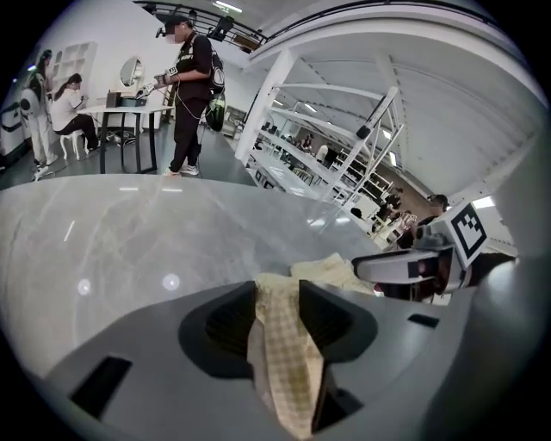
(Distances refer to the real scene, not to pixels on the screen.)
Next, the distance between point [249, 221] and point [299, 222]. 11.1 cm
What's the length of the vector from point [297, 265] to point [287, 246]? 4.0 cm
Assess if point [313, 232] is at a larger distance from the camera than point [249, 221]. True or false? true
Tell me which of point [299, 222] and point [200, 162] is more distant from the lens. point [200, 162]
depth of point [177, 153] 104.6 cm
I want to know how far point [177, 153] is from point [313, 232]. 149.9 cm
Point [297, 265] — depth? 16.7 cm
how far away is point [287, 246] from the camera in this shot 20.2 cm
